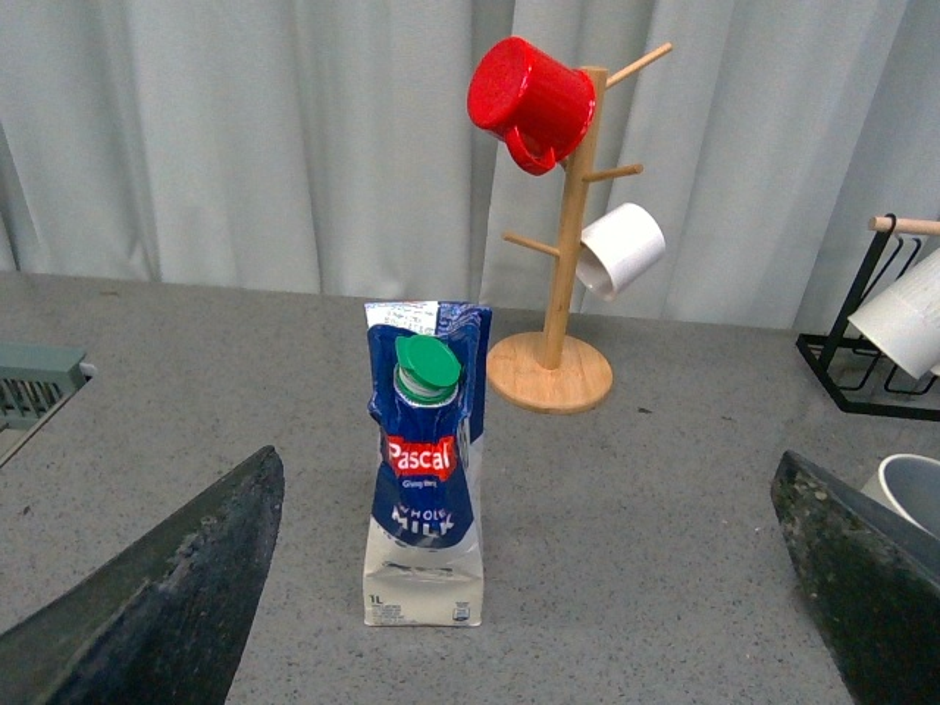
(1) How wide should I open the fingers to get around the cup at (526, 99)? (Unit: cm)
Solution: 9.1 centimeters
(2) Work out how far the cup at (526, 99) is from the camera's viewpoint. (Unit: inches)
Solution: It's roughly 15.7 inches from the lens.
